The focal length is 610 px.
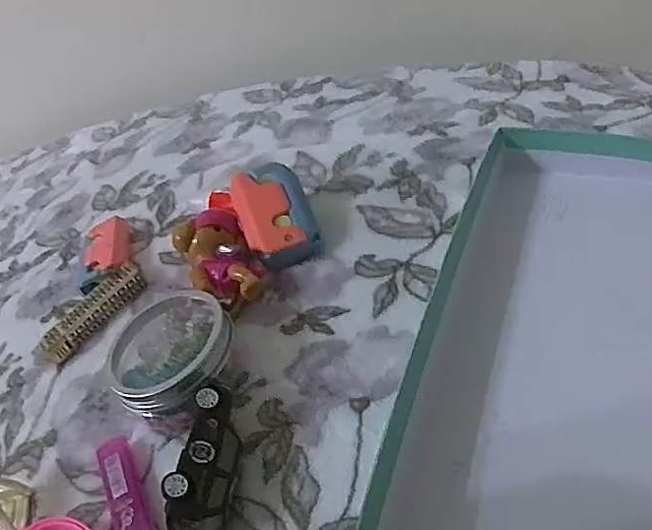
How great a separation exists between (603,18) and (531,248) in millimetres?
302

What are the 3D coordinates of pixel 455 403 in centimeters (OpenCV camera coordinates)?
(5.6, 6.0, 25.2)

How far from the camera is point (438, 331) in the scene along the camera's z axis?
276 millimetres

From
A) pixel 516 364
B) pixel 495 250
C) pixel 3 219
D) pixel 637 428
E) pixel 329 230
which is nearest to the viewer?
pixel 637 428

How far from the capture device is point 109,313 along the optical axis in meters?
0.385

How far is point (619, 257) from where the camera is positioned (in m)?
0.295

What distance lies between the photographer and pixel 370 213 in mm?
382

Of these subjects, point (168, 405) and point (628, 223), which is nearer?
point (168, 405)

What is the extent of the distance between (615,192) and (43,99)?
2.328 feet

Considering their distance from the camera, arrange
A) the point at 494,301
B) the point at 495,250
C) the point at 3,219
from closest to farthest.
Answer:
1. the point at 494,301
2. the point at 495,250
3. the point at 3,219

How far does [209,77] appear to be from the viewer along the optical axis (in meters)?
0.656

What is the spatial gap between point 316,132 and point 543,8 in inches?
9.00

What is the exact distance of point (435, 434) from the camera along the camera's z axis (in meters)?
0.243

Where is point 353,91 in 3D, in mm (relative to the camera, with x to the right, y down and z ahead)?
(17, -158, 537)

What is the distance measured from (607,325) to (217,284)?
21.0 cm

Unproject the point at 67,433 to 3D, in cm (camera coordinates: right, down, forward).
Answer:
(-15.2, 8.3, 31.9)

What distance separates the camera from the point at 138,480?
0.271 m

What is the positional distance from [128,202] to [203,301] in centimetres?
23.3

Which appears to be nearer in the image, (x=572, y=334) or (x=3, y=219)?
(x=572, y=334)

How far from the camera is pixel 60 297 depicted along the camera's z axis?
431mm

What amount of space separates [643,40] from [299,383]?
0.431 m

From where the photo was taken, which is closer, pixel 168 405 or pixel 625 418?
pixel 625 418

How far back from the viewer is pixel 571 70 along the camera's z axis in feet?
1.593
